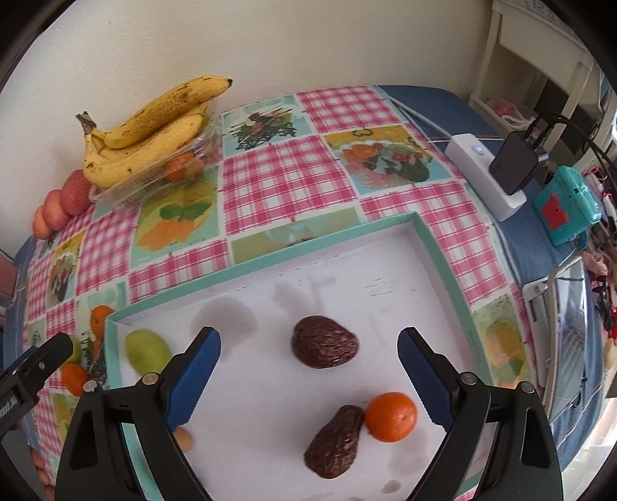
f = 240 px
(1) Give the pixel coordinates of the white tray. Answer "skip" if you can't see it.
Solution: (x=424, y=235)
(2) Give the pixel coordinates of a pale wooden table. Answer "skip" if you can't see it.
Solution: skip
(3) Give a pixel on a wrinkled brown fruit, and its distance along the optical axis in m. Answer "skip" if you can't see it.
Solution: (x=325, y=341), 0.143 meters
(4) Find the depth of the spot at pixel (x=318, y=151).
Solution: 0.249 meters
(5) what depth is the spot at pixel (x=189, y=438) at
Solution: 0.136 meters
